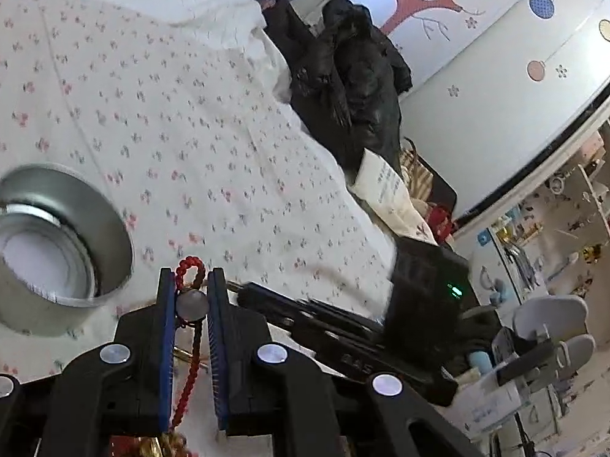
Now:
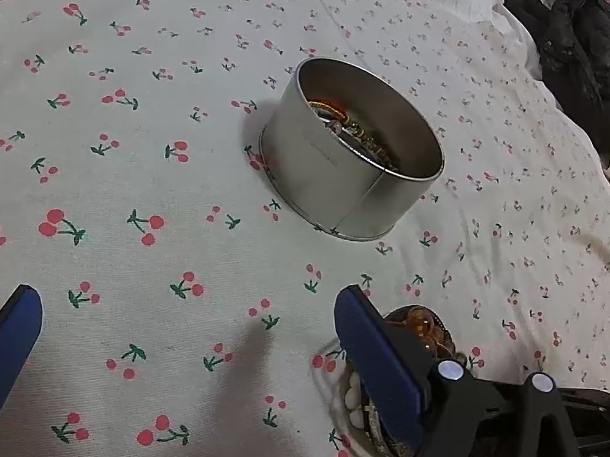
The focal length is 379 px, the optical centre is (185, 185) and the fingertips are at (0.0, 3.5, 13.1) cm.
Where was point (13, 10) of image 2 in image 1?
out of view
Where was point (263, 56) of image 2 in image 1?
out of view
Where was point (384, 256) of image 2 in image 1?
[76, 340]
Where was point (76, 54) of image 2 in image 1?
out of view
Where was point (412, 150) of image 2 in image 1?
[108, 245]
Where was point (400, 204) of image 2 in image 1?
[80, 314]
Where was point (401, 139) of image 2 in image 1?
[99, 234]
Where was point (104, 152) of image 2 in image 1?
out of view
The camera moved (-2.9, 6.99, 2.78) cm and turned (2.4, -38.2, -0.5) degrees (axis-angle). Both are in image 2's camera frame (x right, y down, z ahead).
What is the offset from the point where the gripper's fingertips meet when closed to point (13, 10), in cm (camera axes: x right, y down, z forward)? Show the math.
Same point in image 1: out of view, so can't triangulate
Depth ≈ 21.4 cm
Right of the camera ≈ -11.5 cm
Down from the camera ≈ -11.7 cm
Offset = (right, down, depth) - fingertips = (-11.5, -11.7, 21.4) - (0.0, 3.5, 13.1) = (-11.5, -15.2, 8.3) cm
Would closing now pinch that exact spot? no
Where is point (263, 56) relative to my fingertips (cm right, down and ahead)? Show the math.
Same point in image 1: out of view, so can't triangulate
Depth ≈ 26.9 cm
Right of the camera ≈ 5.9 cm
Down from the camera ≈ -9.8 cm
Offset = (right, down, depth) - fingertips = (5.9, -9.8, 26.9) - (0.0, 3.5, 13.1) = (5.9, -13.3, 13.8) cm
Would closing now pinch that exact spot? no
